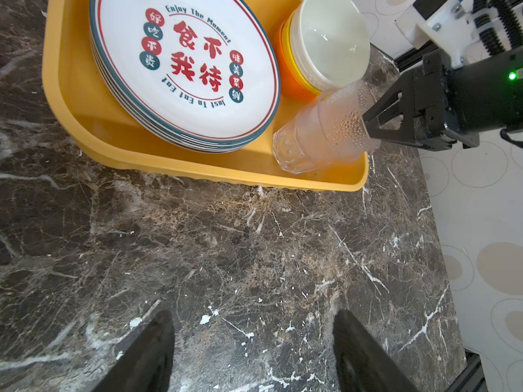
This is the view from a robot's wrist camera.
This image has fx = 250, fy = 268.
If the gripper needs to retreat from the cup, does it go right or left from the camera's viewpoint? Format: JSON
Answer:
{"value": "left"}
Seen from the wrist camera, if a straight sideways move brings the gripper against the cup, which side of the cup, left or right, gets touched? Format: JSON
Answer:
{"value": "left"}
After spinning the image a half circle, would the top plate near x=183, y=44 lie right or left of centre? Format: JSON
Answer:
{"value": "right"}
